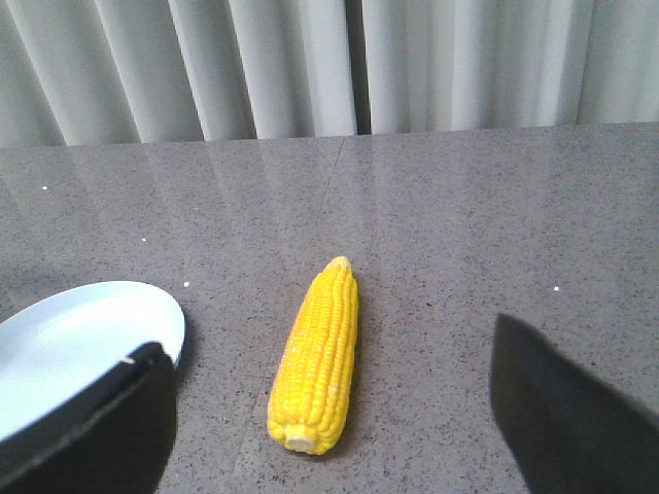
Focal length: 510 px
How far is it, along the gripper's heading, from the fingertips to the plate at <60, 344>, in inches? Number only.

11

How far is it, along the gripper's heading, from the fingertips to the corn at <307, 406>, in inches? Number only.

6

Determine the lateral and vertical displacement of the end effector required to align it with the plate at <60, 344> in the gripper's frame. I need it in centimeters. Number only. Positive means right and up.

[-23, -17]

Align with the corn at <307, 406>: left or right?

left

